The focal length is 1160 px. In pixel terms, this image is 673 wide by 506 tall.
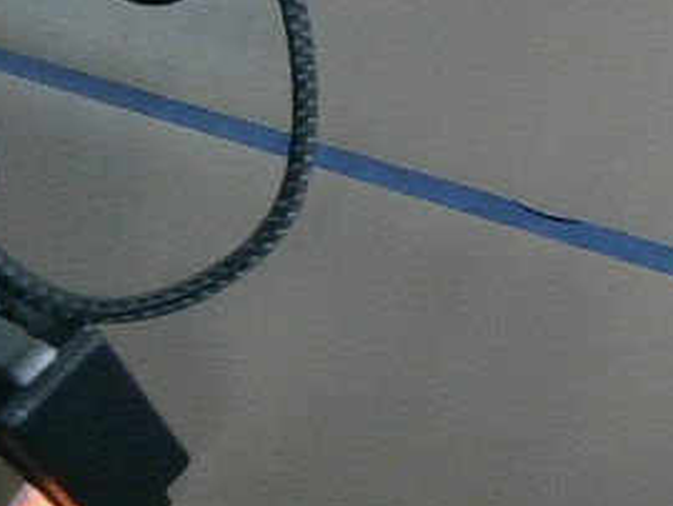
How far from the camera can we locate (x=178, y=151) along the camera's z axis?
1.471 feet

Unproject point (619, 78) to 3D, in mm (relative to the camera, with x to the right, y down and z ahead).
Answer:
(103, -63, 412)

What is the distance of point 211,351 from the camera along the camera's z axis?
40.1 centimetres

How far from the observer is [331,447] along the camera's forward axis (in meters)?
0.37

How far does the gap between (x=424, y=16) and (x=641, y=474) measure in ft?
0.66

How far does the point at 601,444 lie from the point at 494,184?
10.2 centimetres

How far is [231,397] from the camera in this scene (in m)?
0.39

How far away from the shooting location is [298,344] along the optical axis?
39.3 centimetres

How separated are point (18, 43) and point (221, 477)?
8.77 inches

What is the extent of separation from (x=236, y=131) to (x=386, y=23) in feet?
0.24

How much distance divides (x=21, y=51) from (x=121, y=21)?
43mm

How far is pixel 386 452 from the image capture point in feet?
1.20

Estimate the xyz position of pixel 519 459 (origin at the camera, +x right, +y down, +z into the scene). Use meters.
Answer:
(0.055, 0.063, 0.352)

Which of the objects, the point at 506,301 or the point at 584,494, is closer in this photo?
the point at 584,494

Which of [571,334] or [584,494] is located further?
[571,334]

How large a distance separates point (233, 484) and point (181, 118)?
152 mm

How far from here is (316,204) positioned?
1.379 ft

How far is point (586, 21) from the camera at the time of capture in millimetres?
429

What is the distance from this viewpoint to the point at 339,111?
438mm

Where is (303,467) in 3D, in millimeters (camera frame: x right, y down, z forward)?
(-9, 66, 371)
